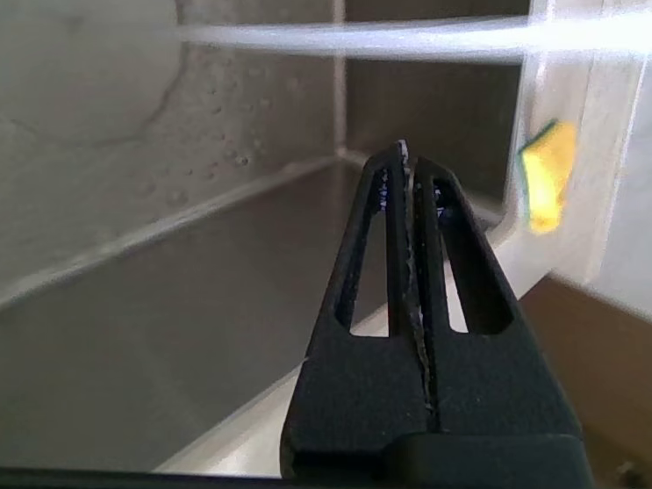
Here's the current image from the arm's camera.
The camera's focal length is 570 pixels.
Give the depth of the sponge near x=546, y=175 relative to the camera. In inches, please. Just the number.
20.0
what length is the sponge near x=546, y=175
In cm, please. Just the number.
10.6
